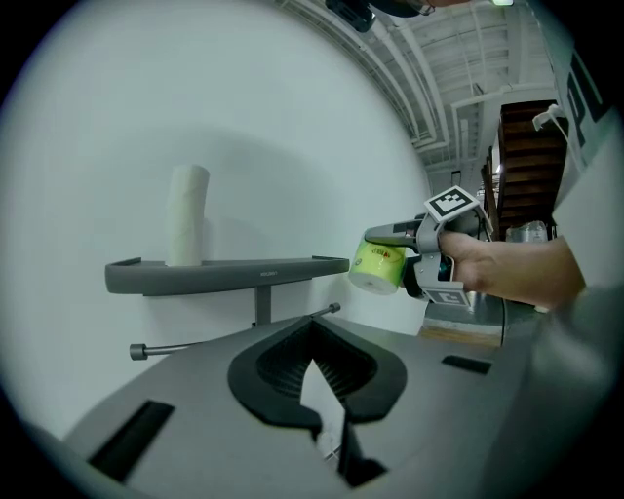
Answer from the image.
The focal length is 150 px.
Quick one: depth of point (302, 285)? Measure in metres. 0.289 m
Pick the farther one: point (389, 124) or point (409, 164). Point (409, 164)
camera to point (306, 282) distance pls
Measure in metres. 0.296 m
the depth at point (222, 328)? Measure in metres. 0.187 m
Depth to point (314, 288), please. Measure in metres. 0.309 m
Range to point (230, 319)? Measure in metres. 0.196 m
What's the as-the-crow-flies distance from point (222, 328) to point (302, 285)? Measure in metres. 0.163 m
